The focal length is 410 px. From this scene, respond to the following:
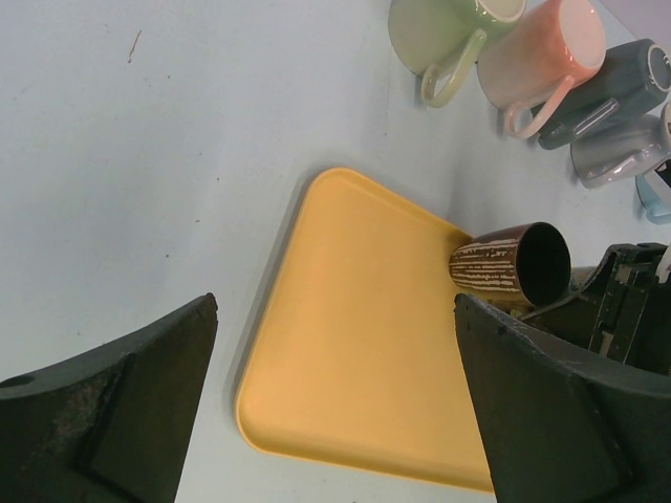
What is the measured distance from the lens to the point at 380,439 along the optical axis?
33.3cm

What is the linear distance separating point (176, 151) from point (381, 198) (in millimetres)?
166

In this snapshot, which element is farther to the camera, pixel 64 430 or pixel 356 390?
pixel 356 390

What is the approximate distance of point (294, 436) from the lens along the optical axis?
298 mm

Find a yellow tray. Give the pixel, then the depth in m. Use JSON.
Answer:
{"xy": [346, 346], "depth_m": 0.326}

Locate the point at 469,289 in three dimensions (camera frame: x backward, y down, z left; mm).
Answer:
(-374, 32, -119)

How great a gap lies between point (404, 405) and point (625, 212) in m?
0.43

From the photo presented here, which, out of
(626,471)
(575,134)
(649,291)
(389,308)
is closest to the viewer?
(626,471)

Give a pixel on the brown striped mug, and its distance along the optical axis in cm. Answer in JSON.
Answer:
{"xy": [503, 267], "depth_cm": 31.5}

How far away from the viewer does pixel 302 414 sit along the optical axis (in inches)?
11.93

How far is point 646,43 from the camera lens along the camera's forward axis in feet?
1.28

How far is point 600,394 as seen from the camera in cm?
6.6

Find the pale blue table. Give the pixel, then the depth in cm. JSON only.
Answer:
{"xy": [157, 136], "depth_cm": 27.3}

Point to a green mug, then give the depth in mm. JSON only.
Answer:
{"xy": [446, 26], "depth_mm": 333}

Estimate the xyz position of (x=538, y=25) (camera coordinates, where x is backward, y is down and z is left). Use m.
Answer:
(-0.371, -0.210, -0.183)

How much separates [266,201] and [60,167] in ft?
0.43

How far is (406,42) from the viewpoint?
14.43 inches

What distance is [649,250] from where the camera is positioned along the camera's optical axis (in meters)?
0.24

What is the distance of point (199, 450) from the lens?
0.883 ft

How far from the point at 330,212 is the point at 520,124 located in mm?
259

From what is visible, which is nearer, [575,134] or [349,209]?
[349,209]
